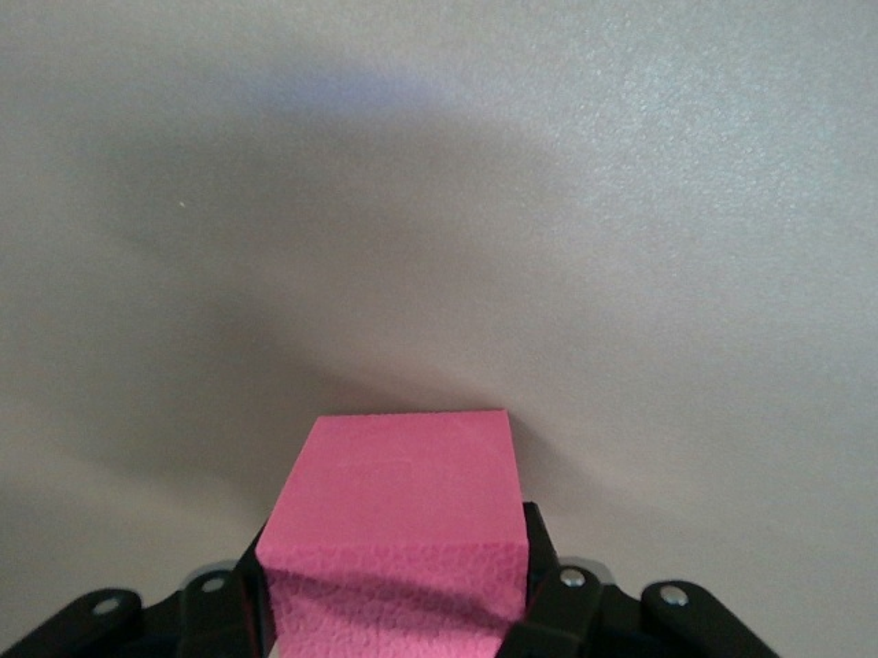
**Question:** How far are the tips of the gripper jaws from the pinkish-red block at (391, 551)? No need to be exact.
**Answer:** 0.05 m

